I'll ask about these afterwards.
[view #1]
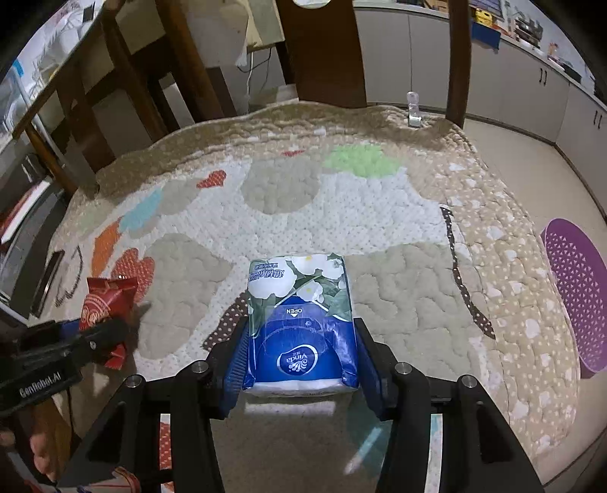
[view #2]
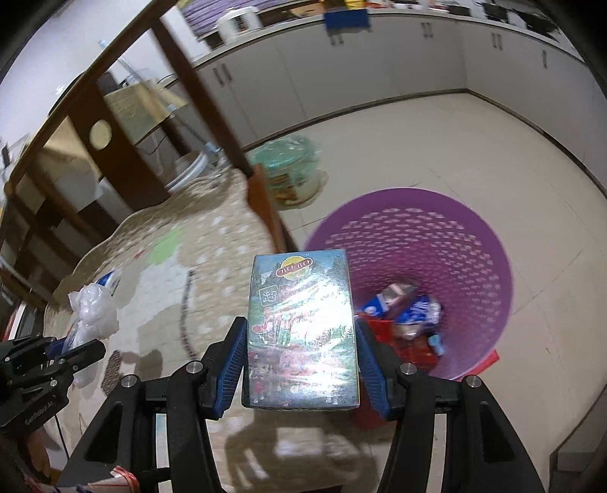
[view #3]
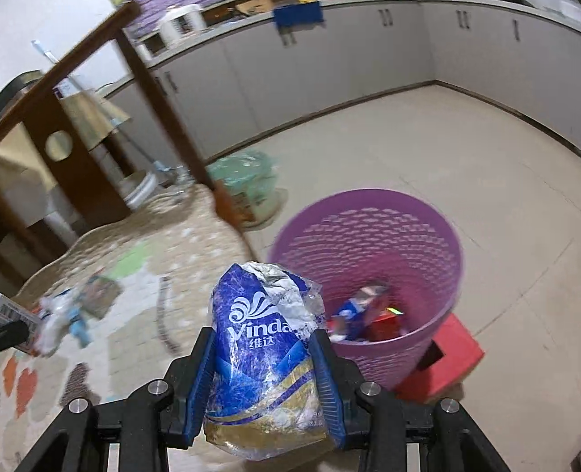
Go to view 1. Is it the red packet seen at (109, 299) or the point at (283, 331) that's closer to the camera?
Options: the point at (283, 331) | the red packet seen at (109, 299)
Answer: the point at (283, 331)
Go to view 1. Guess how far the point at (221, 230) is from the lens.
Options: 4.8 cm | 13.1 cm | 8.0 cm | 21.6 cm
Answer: 21.6 cm
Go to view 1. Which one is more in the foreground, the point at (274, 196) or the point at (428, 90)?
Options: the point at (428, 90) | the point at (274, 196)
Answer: the point at (274, 196)
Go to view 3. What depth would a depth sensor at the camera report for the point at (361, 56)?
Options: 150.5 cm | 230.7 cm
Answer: 150.5 cm
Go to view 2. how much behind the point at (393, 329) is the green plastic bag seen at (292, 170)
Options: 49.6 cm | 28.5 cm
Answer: 49.6 cm
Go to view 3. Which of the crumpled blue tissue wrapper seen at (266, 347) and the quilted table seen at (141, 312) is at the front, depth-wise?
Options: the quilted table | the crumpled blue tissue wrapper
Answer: the crumpled blue tissue wrapper
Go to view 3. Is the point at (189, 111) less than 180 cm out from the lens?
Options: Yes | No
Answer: Yes
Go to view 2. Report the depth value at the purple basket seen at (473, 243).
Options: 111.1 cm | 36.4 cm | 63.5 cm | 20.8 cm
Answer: 20.8 cm
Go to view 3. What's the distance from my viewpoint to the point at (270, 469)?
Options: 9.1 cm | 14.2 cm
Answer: 14.2 cm
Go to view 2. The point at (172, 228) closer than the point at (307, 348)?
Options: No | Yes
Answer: No
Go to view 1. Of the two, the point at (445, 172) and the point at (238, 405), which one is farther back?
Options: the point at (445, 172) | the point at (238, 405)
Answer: the point at (445, 172)
